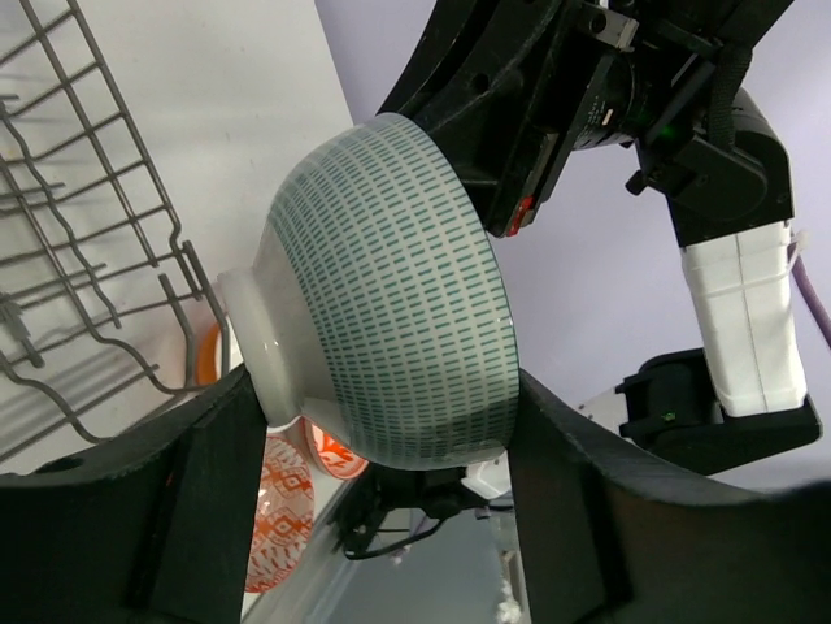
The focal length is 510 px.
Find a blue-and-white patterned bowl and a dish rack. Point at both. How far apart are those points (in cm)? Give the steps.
Blue-and-white patterned bowl: pixel (370, 315), depth: about 11.3 cm
Dish rack: pixel (108, 299), depth: about 36.3 cm
Offset across the image: about 21.1 cm
Depth offset = 36.3 - 11.3 = 25.0 cm
Straight-line distance = sqrt(offset across the image^2 + depth offset^2) = sqrt(21.1^2 + 25.0^2) = 32.7 cm
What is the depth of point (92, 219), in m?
0.372
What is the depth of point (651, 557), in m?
0.056
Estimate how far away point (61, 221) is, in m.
0.342
